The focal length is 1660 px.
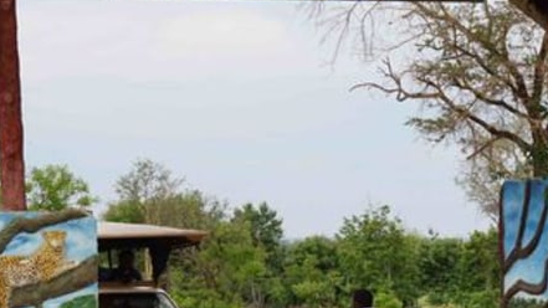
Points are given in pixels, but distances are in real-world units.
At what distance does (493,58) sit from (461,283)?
57.1 feet

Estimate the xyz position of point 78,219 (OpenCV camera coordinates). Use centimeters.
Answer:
(-171, 57, 1455)

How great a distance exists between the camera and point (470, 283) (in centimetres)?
4613

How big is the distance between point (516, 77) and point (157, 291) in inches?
512

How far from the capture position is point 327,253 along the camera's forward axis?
50.8 m

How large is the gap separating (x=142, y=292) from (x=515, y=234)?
4.36m

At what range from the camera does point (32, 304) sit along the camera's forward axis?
47.2ft

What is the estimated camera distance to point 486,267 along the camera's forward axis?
1692 inches

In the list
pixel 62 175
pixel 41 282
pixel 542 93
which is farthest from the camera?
pixel 62 175

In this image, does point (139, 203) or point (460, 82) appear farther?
point (139, 203)

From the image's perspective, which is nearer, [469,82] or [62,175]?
[469,82]

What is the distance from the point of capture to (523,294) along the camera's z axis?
16.4 meters

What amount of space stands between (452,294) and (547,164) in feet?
95.7

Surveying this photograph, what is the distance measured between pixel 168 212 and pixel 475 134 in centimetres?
2234

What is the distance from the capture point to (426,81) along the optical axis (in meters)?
30.4

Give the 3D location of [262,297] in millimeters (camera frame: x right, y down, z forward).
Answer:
(-312, 4007, 46364)

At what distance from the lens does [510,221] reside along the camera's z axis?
54.2ft

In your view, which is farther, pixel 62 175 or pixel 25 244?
pixel 62 175

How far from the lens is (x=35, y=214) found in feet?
47.5

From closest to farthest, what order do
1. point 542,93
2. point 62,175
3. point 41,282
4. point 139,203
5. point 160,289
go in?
point 41,282 < point 160,289 < point 542,93 < point 62,175 < point 139,203

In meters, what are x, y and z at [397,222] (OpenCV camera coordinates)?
(3.27, 1.83, 44.18)

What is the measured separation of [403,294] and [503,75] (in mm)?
14479

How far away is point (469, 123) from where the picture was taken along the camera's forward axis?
31605 millimetres
